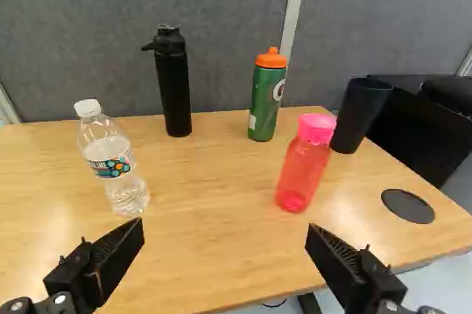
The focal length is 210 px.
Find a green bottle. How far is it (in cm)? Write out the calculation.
Location: (265, 108)
Opposite edges: (252, 92), (282, 96)
Size in the image = √((282 − 252)² + (96 − 92)²) = 30 px
True size ≈ 7.3 cm
Distance from the camera = focal length × true size ÷ size in the image = 210 × 7.3 ÷ 30 = 51.1 cm
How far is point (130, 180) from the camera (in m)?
0.333
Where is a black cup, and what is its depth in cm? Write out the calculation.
Location: (359, 114)
Opposite edges: (340, 108), (373, 121)
Size in the image = √((373 − 340)² + (121 − 108)²) = 35 px
True size ≈ 7.9 cm
Distance from the camera = focal length × true size ÷ size in the image = 210 × 7.9 ÷ 35 = 47.4 cm
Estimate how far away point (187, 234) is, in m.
0.345
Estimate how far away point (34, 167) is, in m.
0.471
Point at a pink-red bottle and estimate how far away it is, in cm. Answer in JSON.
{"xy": [304, 170], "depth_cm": 32.7}
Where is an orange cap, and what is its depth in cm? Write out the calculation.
Location: (271, 59)
Opposite edges: (257, 57), (285, 57)
Size in the image = 285 − 257 = 28 px
True size ≈ 6.5 cm
Distance from the camera = focal length × true size ÷ size in the image = 210 × 6.5 ÷ 28 = 48.8 cm
